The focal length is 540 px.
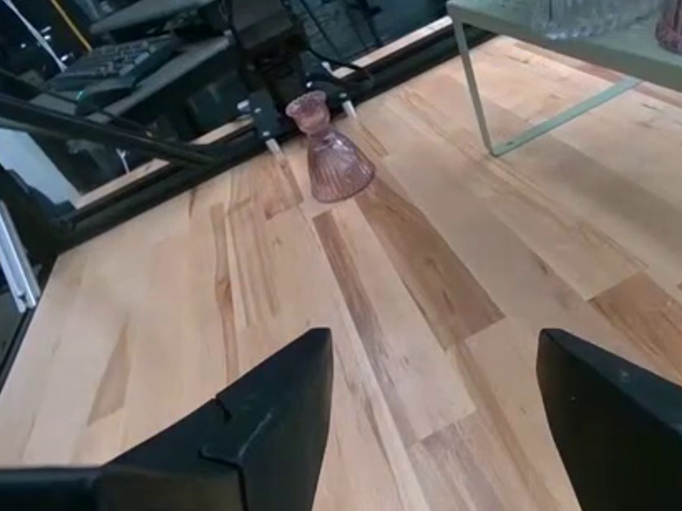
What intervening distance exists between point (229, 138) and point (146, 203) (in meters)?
0.14

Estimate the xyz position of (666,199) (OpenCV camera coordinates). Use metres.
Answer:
(0.219, -0.038, 0.341)

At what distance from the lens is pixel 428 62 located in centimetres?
71.2

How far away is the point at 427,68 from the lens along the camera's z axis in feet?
2.34

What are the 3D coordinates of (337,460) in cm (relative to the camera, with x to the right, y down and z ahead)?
(-0.1, 11.3, 29.9)

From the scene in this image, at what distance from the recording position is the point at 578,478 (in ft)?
0.28

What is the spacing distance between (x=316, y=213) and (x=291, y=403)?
0.46 meters

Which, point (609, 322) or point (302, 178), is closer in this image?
point (609, 322)

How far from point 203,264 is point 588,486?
49.6 cm

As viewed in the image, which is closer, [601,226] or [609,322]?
[609,322]

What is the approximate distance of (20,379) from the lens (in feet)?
1.71

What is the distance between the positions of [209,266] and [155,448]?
486 mm

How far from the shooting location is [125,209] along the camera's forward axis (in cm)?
72.8

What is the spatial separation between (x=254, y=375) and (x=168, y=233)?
58.9cm

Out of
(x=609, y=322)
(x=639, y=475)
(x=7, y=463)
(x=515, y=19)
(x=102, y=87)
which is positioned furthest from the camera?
(x=102, y=87)

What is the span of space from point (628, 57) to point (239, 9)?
47.8 centimetres

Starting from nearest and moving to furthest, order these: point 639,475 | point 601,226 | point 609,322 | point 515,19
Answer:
point 639,475 < point 609,322 < point 515,19 < point 601,226

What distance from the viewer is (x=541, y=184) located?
0.41 meters

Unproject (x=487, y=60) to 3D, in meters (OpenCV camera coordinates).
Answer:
(0.183, -0.243, 0.654)

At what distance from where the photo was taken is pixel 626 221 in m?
0.34

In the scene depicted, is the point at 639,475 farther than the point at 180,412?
No

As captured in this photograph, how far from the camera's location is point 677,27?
0.688ft

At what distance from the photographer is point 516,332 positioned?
0.31m
